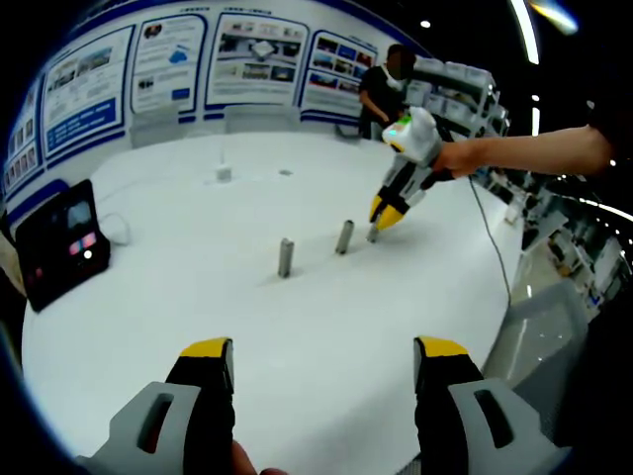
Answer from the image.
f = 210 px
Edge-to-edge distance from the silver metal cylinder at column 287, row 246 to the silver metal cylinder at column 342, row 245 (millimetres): 85
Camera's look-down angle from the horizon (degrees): 37
